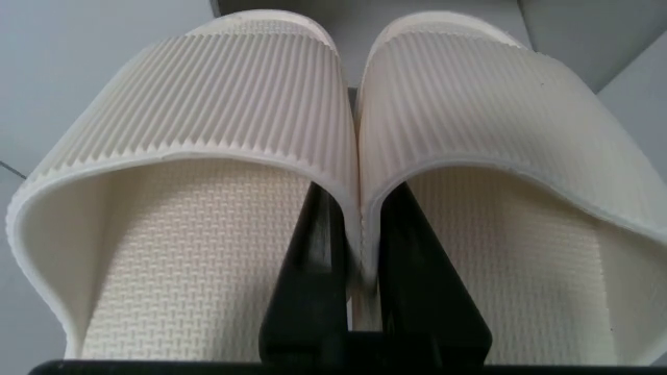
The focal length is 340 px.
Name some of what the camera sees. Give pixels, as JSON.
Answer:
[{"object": "white slippers", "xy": [208, 259]}]

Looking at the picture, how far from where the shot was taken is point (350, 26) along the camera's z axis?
1.097ft
